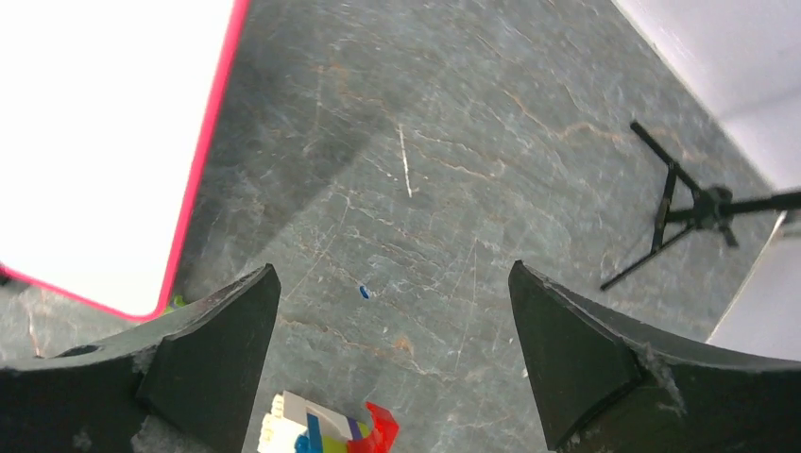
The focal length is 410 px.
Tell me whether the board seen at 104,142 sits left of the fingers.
Yep
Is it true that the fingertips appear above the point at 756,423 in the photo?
Yep.
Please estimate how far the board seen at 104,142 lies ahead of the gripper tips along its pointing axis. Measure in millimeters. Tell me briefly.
To be level with the board seen at 104,142, the gripper must still advance 97 mm.
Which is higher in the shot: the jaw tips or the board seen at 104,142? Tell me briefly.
In the shot, the board seen at 104,142 appears higher than the jaw tips.
